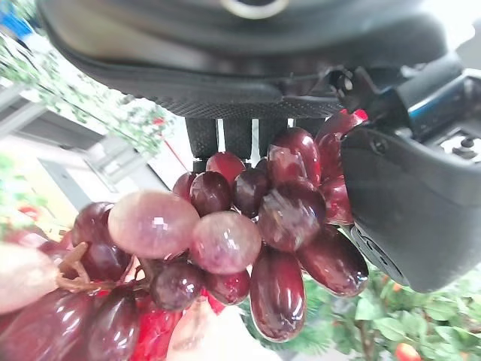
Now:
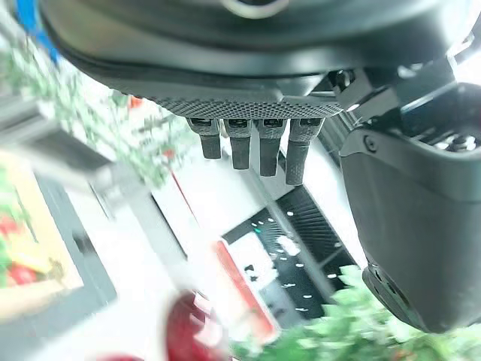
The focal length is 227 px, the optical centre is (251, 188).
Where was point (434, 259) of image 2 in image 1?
on the gripper
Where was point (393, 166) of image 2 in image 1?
on the gripper
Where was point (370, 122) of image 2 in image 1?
on the gripper
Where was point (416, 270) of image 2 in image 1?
on the gripper
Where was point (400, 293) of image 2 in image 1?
on the gripper
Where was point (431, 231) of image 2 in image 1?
on the gripper
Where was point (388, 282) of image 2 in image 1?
on the gripper
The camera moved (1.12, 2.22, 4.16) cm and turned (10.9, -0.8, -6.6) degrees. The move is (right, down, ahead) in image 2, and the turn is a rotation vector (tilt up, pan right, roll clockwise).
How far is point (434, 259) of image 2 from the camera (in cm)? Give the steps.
Same point in image 1: it moves with the camera, so can't triangulate
Estimated depth ~ 6.0 cm
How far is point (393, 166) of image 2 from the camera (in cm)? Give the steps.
Same point in image 1: it moves with the camera, so can't triangulate
Estimated depth ~ 5.9 cm
